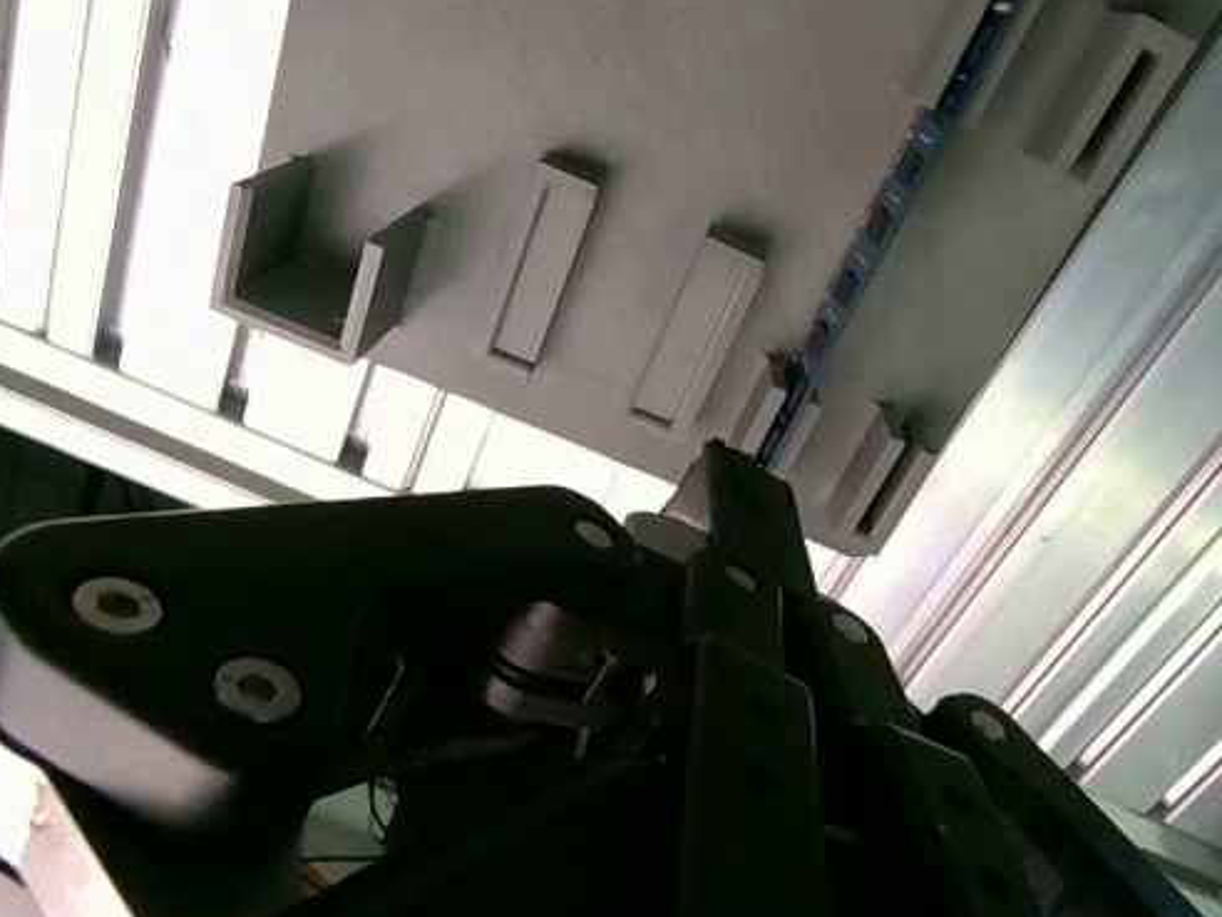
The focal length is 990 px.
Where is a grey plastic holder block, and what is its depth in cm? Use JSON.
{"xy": [552, 224], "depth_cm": 25.6}
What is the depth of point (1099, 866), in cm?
10.3
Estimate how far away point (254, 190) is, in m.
0.233
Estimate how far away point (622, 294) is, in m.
0.272
